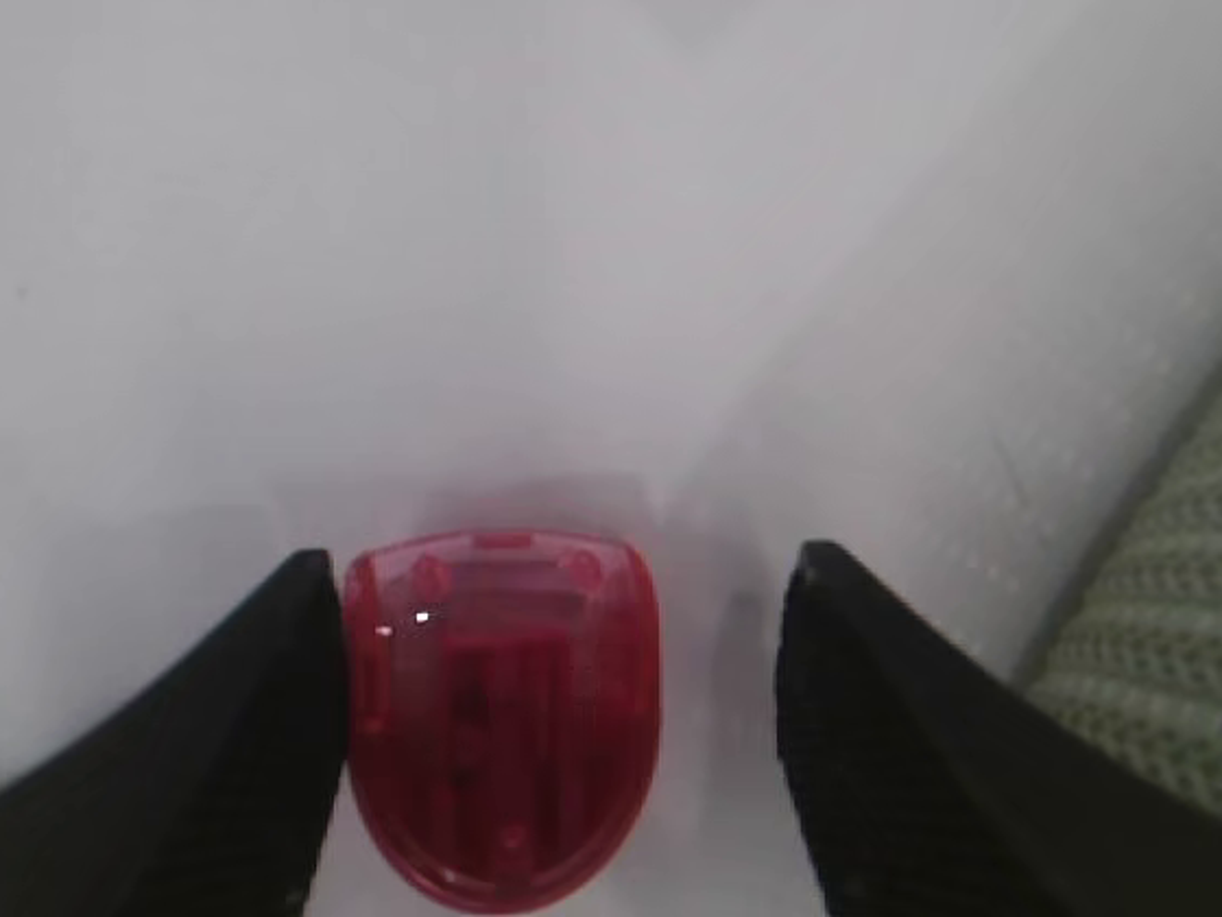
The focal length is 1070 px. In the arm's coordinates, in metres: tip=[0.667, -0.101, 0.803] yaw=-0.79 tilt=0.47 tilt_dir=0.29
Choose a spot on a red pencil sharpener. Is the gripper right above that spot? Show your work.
Red pencil sharpener: at (502, 710)
Spot straight below the gripper: (551, 569)
Error right in the picture ≈ -0.006 m
Error up in the picture ≈ -0.016 m
Picture right, in the arm's axes = (cos(yaw), sin(yaw)) = (cos(-0.79), sin(-0.79)) = (0.704, -0.710)
Picture up, in the arm's axes = (-sin(yaw), cos(yaw)) = (0.710, 0.704)
Move = error right * picture right + error up * picture up = -0.006 * (0.704, -0.710) + (-0.016) * (0.710, 0.704) = (-0.016, -0.007) m
Goal = tip + move = (0.667, -0.101) + (-0.016, -0.007) = (0.651, -0.108) m
Distance to move = sqrt((-0.016)^2 + (-0.007)^2) = 0.017 m
Lined up (within 0.02 m)? 0.017 < 0.02, so yes
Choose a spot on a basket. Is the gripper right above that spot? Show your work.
Basket: at (1168, 677)
Spot straight below the gripper: (551, 569)
Error right in the picture ≈ 0.066 m
Error up in the picture ≈ -0.012 m
Picture right, in the arm's axes = (cos(yaw), sin(yaw)) = (cos(-0.79), sin(-0.79)) = (0.704, -0.710)
Picture up, in the arm's axes = (-sin(yaw), cos(yaw)) = (0.710, 0.704)
Move = error right * picture right + error up * picture up = 0.066 * (0.704, -0.710) + (-0.012) * (0.710, 0.704) = (0.038, -0.055) m
Goal = tip + move = (0.667, -0.101) + (0.038, -0.055) = (0.705, -0.156) m
Distance to move = sqrt(0.038^2 + (-0.055)^2) = 0.067 m
Lined up (within 0.02 m)? 0.067 >= 0.02, so no
